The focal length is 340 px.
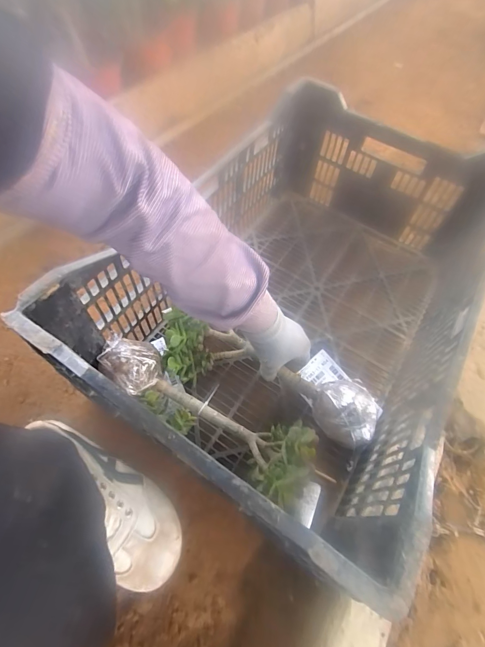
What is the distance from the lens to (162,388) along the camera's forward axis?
18.44 inches

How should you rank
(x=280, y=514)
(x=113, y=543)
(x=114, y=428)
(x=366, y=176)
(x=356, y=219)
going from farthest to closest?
(x=356, y=219), (x=366, y=176), (x=114, y=428), (x=113, y=543), (x=280, y=514)

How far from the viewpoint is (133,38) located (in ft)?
2.524

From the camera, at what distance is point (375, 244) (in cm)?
68.6

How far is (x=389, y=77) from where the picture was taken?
1.217 metres

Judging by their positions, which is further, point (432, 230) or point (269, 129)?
point (432, 230)

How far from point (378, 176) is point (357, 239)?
0.126 meters

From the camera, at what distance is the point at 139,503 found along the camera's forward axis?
428mm

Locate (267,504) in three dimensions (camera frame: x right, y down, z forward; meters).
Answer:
(0.020, 0.140, 0.276)

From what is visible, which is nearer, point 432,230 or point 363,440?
point 363,440

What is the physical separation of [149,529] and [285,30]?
1384 millimetres

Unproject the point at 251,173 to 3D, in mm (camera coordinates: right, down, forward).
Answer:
(17, -257, 573)

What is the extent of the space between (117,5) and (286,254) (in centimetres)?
65.9

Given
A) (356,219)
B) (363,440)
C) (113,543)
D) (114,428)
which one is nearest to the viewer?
(113,543)

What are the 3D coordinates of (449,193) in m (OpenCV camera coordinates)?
(0.361, -0.228, 0.573)

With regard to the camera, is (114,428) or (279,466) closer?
(279,466)

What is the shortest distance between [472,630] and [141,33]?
4.016 feet

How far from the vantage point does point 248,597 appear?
0.414 m

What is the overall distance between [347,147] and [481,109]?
90.1 cm

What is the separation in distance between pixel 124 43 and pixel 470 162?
2.571ft

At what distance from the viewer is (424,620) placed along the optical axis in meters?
0.456

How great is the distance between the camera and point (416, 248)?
0.669 meters

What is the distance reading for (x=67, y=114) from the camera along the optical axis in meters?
0.196
